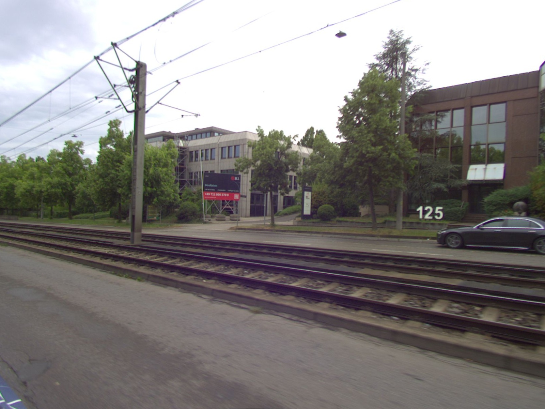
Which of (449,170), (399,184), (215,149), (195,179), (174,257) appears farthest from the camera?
(195,179)

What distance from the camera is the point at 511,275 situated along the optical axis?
6765 millimetres

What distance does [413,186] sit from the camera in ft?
95.5

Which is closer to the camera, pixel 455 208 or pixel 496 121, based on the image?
pixel 455 208

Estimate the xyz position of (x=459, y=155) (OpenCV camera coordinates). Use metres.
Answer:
(17.55, -4.50, 32.85)

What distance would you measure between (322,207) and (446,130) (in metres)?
12.8

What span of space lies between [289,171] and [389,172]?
8.69 m

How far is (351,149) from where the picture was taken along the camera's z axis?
22.8 meters

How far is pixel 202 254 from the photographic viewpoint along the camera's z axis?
10.6 metres

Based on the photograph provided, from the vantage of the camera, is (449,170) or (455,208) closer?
(455,208)

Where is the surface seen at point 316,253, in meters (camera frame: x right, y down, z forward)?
(1.42, 1.58, 11.28)

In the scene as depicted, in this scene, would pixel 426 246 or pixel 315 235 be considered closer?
pixel 426 246

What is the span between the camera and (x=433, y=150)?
3095 centimetres

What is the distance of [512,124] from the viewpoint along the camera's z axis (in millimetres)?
27575

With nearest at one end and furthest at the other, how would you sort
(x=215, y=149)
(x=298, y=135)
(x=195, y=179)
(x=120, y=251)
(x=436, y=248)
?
1. (x=120, y=251)
2. (x=436, y=248)
3. (x=298, y=135)
4. (x=215, y=149)
5. (x=195, y=179)

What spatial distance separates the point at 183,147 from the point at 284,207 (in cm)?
1832

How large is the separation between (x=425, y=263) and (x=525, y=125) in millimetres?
24672

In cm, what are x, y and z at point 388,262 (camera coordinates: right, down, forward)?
(327, 160, 978)

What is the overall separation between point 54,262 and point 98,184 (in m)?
29.9

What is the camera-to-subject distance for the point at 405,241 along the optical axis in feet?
64.2

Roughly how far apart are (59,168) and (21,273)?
46.9 m

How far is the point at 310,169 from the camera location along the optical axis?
41714 mm

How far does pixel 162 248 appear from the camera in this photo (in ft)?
39.7
